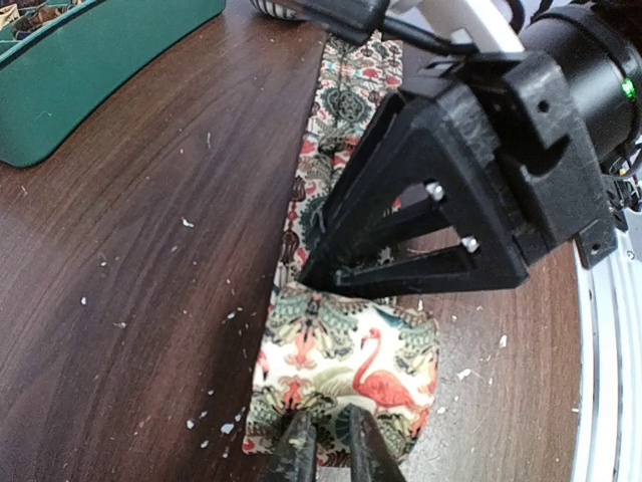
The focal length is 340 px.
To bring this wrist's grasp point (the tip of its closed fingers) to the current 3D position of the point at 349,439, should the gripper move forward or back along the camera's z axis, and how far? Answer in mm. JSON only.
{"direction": "back", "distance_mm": 20}

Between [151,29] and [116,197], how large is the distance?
6.09 inches

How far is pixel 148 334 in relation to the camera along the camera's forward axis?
0.132 metres

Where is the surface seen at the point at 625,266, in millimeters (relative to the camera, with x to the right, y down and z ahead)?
(256, 14, 215)

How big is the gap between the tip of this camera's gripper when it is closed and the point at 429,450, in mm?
67

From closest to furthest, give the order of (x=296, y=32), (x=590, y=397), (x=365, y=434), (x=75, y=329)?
(x=365, y=434) < (x=75, y=329) < (x=590, y=397) < (x=296, y=32)

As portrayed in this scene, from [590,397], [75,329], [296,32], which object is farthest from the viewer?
[296,32]

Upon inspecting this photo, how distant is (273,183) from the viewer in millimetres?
187

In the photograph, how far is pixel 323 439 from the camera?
0.074 m

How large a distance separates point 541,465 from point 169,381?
18.8cm

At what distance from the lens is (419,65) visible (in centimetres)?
30.1

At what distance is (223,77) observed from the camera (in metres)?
0.233

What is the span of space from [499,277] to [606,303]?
0.184 m

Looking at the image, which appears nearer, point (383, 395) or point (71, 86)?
point (383, 395)

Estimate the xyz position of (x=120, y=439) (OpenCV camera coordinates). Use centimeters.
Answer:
(-8.7, 7.8, 10.7)

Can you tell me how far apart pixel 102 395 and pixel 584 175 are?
0.613 feet

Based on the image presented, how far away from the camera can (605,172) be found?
0.271 metres

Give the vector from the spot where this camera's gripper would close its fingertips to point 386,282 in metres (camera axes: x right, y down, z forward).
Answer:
(0.019, -0.041, 0.023)

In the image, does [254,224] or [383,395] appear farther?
[254,224]

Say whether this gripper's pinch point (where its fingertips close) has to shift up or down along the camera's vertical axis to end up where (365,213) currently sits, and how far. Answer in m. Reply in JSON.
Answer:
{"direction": "up", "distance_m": 0.063}

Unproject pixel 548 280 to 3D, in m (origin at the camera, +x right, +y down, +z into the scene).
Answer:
(0.144, 0.020, 0.191)

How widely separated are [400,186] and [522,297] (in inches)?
5.47

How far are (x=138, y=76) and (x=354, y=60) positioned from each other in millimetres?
183

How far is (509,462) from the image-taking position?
0.422 ft

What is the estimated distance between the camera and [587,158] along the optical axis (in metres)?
0.065

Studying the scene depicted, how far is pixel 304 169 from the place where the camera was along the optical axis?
188mm

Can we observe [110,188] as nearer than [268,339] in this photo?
No
